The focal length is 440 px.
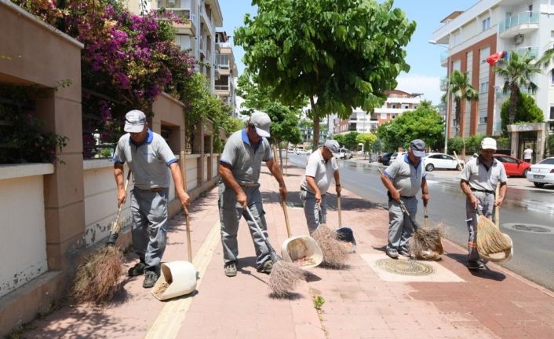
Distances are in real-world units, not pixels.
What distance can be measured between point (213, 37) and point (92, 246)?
139 feet

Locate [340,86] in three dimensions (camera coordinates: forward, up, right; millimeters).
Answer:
(10250, 1942, 1475)

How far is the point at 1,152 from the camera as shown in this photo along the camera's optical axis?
3.64 m

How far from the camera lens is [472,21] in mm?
44000

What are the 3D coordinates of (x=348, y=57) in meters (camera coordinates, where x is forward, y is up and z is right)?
(10.18, 2.60, 1.66)

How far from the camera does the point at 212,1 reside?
40062mm

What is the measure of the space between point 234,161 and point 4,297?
239 cm

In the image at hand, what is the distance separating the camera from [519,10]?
3769cm

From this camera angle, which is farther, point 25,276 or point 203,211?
point 203,211

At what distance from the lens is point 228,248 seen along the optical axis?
5.01 metres

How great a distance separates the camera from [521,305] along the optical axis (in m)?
4.44

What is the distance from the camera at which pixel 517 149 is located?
30.6m

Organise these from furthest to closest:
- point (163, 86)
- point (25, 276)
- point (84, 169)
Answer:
1. point (163, 86)
2. point (84, 169)
3. point (25, 276)

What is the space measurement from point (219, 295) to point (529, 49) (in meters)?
37.8

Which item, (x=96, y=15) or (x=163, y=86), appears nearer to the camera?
(x=96, y=15)

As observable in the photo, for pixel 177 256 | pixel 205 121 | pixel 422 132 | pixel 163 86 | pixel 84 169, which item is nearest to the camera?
pixel 84 169

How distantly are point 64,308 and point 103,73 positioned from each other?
308 cm

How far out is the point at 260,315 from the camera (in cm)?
390

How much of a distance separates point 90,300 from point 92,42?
299 cm

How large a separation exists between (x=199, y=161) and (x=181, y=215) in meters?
3.91

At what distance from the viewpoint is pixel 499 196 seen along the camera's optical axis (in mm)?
5574

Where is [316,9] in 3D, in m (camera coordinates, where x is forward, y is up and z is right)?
(9.24, 3.37, 0.83)

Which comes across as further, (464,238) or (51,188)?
(464,238)
